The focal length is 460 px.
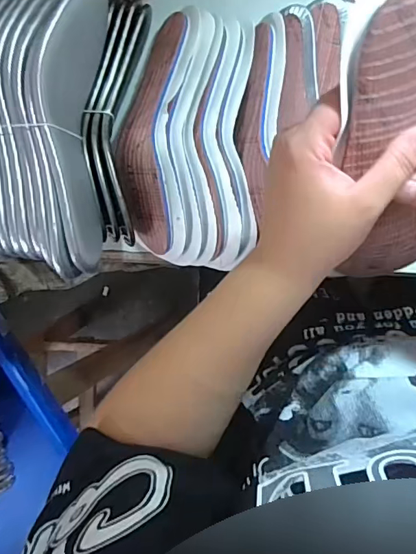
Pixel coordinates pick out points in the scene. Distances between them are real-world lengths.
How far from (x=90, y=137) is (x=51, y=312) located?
1032mm

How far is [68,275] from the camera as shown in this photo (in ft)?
1.270

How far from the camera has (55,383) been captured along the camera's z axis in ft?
2.873

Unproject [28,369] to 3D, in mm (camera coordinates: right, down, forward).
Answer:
(-249, 122, 692)

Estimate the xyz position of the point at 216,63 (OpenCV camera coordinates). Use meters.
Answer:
(0.009, -0.208, 0.420)

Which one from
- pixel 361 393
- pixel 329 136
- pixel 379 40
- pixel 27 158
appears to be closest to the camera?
pixel 379 40

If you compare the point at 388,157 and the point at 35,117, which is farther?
the point at 35,117

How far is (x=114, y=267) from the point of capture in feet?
4.374

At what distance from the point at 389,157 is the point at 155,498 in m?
0.248

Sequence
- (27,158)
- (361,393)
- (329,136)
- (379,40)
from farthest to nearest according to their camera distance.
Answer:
1. (27,158)
2. (361,393)
3. (329,136)
4. (379,40)

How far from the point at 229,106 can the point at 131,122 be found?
0.102 metres

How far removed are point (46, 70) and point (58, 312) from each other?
1089 mm

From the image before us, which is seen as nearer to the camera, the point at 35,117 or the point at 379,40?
the point at 379,40

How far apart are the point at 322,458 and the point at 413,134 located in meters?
0.190

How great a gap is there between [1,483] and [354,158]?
1.762 feet

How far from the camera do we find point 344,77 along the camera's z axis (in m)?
0.230

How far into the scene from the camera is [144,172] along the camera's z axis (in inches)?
16.65

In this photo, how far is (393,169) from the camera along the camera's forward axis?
250 millimetres

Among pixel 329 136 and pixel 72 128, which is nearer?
pixel 329 136

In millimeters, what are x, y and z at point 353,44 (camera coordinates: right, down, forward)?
(75, -122, 219)

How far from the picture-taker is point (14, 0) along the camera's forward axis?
0.361 metres

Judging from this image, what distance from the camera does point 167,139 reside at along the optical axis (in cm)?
41.3

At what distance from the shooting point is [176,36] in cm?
42.5
